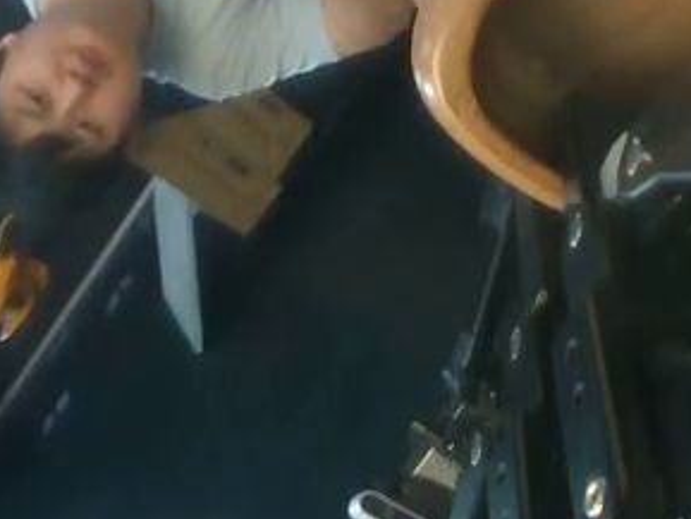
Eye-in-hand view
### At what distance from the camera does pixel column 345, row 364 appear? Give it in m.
2.978 meters.

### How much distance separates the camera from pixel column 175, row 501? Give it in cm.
321.6 centimeters.

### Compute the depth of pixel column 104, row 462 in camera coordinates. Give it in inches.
147.7 inches.

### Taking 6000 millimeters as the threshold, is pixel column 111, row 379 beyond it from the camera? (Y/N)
N.

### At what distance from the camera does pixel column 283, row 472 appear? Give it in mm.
2884 millimeters.

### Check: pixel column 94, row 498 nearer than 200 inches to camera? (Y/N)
Y.

